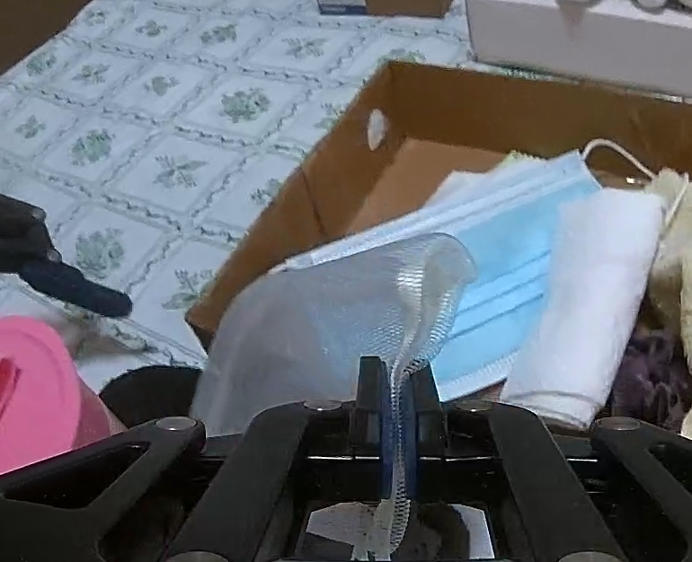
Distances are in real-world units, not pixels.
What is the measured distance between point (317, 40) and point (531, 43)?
195mm

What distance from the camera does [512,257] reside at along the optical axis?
33.0 cm

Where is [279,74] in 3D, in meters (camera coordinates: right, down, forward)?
(-0.056, -0.167, 0.530)

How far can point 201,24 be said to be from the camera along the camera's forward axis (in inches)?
24.39

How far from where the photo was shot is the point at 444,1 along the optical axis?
0.546 m

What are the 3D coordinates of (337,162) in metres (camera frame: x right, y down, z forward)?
(-0.005, -0.066, 0.369)

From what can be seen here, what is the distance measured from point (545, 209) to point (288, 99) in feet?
0.807

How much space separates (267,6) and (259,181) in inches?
10.62

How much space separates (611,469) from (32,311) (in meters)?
0.402

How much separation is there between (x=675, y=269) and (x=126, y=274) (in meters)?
0.314

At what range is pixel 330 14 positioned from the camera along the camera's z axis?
23.00 inches

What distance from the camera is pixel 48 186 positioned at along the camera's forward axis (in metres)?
0.491

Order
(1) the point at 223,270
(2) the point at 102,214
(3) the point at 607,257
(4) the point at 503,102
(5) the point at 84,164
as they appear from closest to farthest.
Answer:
(3) the point at 607,257 < (1) the point at 223,270 < (4) the point at 503,102 < (2) the point at 102,214 < (5) the point at 84,164

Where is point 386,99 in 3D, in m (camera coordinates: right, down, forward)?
(0.024, -0.111, 0.400)

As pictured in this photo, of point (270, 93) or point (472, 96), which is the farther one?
point (270, 93)

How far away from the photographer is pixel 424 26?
21.30 inches

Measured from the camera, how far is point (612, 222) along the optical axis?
28.9 cm

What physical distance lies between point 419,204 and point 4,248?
9.13 inches

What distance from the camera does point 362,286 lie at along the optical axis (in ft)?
0.501

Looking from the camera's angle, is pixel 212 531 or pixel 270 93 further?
pixel 270 93

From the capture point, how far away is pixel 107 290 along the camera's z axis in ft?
1.111

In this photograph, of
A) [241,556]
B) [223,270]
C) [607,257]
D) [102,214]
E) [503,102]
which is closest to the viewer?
[241,556]

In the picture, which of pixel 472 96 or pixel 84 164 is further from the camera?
pixel 84 164
